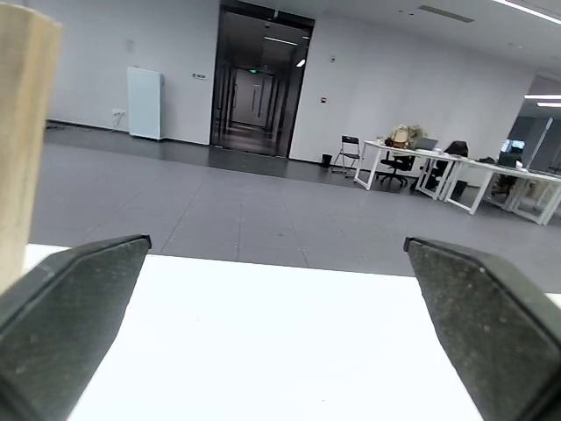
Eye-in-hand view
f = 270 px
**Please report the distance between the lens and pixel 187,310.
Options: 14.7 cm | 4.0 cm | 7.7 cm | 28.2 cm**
28.2 cm

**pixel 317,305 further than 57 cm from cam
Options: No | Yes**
No

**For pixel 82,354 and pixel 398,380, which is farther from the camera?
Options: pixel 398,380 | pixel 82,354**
pixel 398,380

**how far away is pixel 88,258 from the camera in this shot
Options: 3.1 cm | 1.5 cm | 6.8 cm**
6.8 cm

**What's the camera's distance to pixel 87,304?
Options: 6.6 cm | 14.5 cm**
6.6 cm

